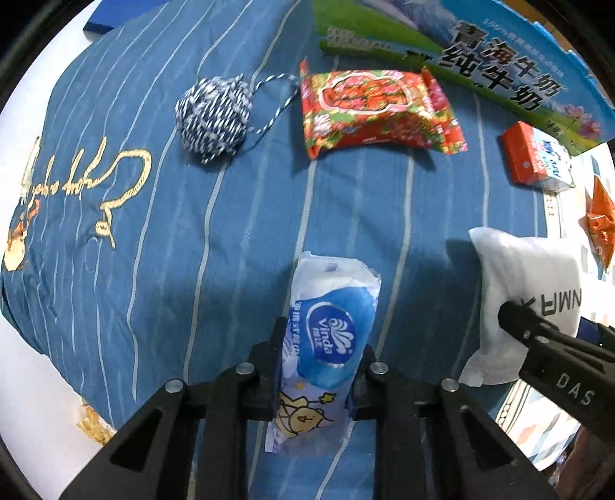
Query: is the camera less than 40 cm away from the point at (285, 165)
Answer in JSON.
Result: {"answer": true}
Query: Is the camera more than 30 cm away from the point at (493, 311)? Answer in JSON.
Result: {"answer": false}
Query: Report the depth value at the point at (416, 81). [centimeters] Answer in JSON.
Result: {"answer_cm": 11.4}
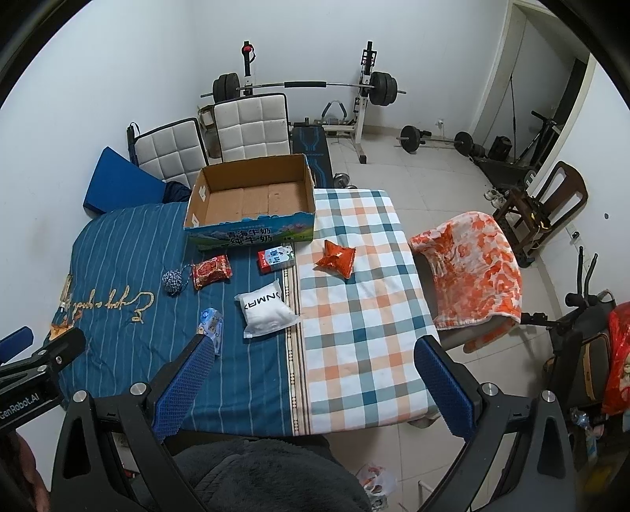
Query: is the camera less than 100 cm away from the point at (410, 295)
Answer in JSON.
Result: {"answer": true}
Query: Is the camera more than 90 cm away from the point at (302, 236)? Answer in JSON.
Result: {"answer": false}
Query: Report the depth value at the point at (497, 158). [centimeters] Answer in JSON.
Result: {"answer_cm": 224.6}
